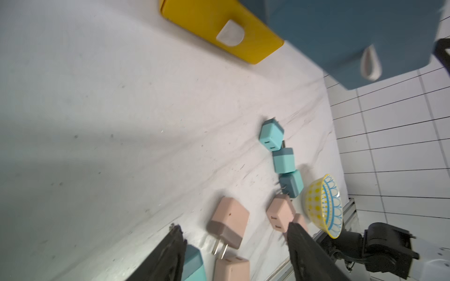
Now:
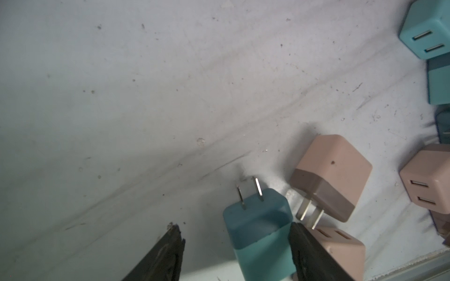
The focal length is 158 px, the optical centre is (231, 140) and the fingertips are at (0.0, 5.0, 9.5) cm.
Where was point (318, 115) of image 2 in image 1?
[223, 184]
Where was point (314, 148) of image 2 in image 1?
[221, 205]
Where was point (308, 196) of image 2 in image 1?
[218, 237]
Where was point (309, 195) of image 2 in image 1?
[219, 236]
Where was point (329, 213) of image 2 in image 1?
[230, 245]
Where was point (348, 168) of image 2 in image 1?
[237, 216]
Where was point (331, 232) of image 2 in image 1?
[233, 258]
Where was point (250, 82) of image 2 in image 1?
[184, 168]
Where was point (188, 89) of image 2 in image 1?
[141, 175]
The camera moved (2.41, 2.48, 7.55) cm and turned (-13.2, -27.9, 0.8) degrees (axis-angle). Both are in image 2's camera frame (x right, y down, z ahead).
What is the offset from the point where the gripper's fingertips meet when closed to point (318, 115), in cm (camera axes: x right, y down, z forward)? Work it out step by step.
Match in image 1: (223, 184)
Lens distortion: small, but non-square pixels can throw off triangulation
Estimated depth ≈ 12.3 cm
Right of the camera = (x − centre x) × depth / focal length = (318 − 231) × 12.3 / 158 = 6.8 cm
Down from the camera = (y − centre y) × depth / focal length = (115 − 140) × 12.3 / 158 = -1.9 cm
Offset = (right, down, depth) − fingertips = (6.8, -1.9, 12.3) − (0.0, 5.0, 9.5) = (6.8, -6.9, 2.8) cm
If I closed now, would that point be between the fingertips? no
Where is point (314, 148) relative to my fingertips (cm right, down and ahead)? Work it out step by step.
Match in image 1: (221, 205)
Lens distortion: small, but non-square pixels can throw off triangulation
Estimated depth ≈ 11.7 cm
Right of the camera = (x − centre x) × depth / focal length = (314 − 231) × 11.7 / 158 = 6.1 cm
Down from the camera = (y − centre y) × depth / focal length = (148 − 140) × 11.7 / 158 = 0.6 cm
Offset = (right, down, depth) − fingertips = (6.1, 0.6, 11.7) − (0.0, 5.0, 9.5) = (6.1, -4.4, 2.2) cm
If I closed now, would that point be between the fingertips? no
